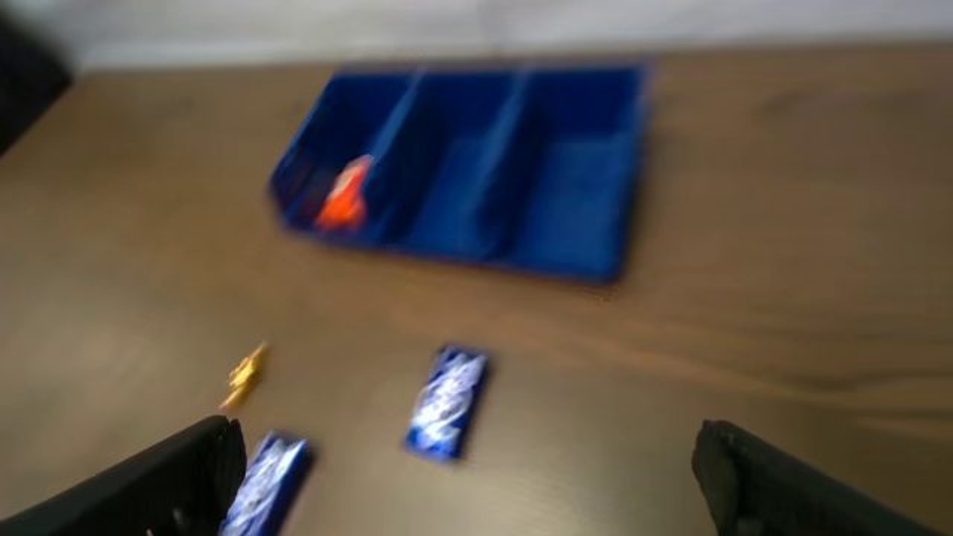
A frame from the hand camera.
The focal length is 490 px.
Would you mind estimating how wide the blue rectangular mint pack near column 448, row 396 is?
From the image, the width of the blue rectangular mint pack near column 448, row 396 is estimated at 4.0 cm.
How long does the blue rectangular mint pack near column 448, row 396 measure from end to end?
The object referred to as the blue rectangular mint pack near column 448, row 396 is roughly 7.7 cm long.
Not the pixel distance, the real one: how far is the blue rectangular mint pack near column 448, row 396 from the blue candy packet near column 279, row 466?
distance from the blue rectangular mint pack near column 448, row 396 to the blue candy packet near column 279, row 466 is roughly 13.3 cm
